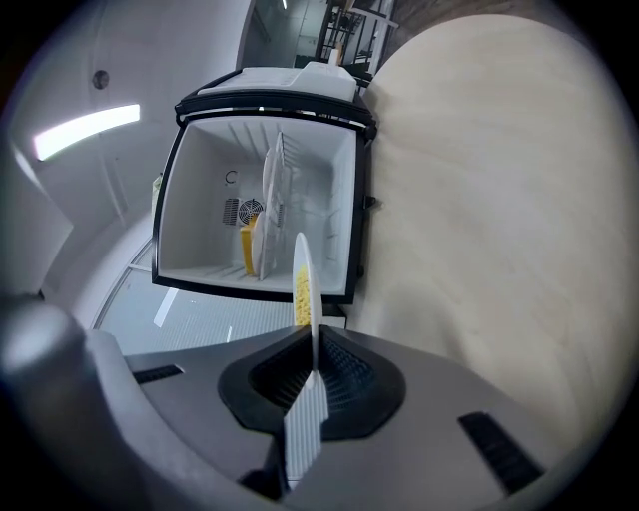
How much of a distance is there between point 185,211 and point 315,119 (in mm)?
391

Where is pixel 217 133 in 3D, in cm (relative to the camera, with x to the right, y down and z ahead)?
(-26.8, -32.1, 28.9)

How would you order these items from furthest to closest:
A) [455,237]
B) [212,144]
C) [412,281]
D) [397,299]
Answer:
[212,144]
[397,299]
[412,281]
[455,237]

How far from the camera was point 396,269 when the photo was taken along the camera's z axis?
8.85 inches

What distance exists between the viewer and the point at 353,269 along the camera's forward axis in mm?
311

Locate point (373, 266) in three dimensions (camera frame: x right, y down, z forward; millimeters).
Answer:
(111, 25, 295)

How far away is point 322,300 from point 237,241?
0.35 metres

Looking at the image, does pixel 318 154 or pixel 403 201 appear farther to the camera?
pixel 318 154

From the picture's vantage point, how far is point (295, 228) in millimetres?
497

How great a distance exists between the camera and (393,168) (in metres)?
0.24

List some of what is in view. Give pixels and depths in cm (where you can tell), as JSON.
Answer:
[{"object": "open black fridge", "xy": [265, 215], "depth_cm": 31.7}, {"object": "plate", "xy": [302, 284]}]

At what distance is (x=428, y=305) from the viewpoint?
155 mm

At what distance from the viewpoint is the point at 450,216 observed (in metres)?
0.13

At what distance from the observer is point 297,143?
1.148 feet

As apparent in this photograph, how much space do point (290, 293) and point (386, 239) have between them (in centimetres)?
21.1

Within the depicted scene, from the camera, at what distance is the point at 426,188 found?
0.17 metres

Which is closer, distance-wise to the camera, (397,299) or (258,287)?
(397,299)

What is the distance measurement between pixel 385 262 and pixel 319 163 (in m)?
0.38
